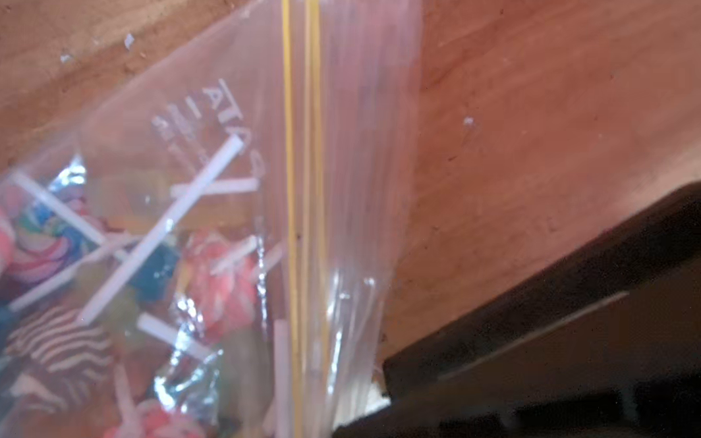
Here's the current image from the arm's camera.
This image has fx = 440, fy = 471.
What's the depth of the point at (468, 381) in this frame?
I'd say 7.9 cm.
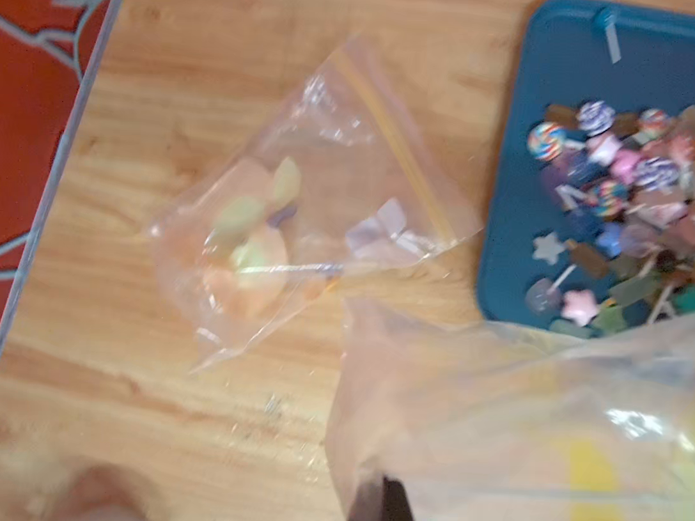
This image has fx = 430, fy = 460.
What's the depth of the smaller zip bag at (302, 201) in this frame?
I'd say 34.1 cm.
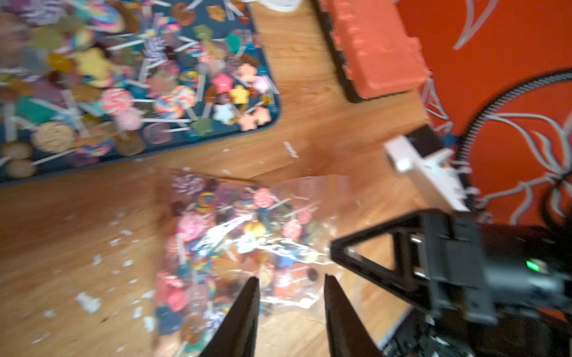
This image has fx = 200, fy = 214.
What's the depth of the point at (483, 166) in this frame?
I'd say 48.1 cm.
